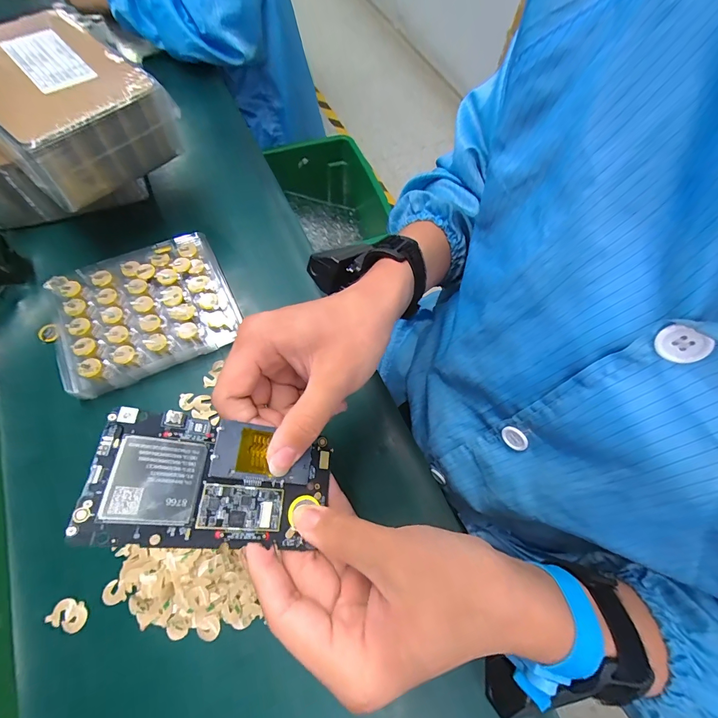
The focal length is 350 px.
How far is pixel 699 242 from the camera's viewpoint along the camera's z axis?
15.7cm

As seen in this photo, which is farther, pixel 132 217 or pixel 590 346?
pixel 132 217

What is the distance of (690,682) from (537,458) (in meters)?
0.131

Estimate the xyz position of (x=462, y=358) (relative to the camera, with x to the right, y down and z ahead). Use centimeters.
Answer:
(8.8, -0.1, 29.4)

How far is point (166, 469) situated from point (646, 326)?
0.833 ft

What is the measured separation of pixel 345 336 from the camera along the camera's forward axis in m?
0.218

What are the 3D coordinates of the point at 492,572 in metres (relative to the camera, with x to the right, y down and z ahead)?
(0.068, 0.108, 0.176)

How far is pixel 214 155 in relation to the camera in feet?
1.798

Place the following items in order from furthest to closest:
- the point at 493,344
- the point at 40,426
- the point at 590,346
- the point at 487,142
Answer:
the point at 40,426 → the point at 487,142 → the point at 493,344 → the point at 590,346

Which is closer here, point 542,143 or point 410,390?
point 542,143

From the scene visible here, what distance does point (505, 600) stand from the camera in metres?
0.169

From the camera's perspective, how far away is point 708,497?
157 mm

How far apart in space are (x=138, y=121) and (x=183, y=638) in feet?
1.519

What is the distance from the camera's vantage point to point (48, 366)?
0.364 metres

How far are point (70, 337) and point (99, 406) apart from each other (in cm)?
7.5

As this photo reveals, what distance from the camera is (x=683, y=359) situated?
0.531 feet

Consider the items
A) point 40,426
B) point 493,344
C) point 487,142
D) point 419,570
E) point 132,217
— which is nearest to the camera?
point 419,570

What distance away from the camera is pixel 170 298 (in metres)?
0.367

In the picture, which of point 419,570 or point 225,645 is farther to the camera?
point 225,645

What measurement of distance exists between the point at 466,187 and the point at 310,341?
0.784ft

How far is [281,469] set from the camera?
0.200 meters

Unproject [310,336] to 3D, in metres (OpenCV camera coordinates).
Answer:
(-0.029, -0.014, 0.213)

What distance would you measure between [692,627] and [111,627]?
1.309ft
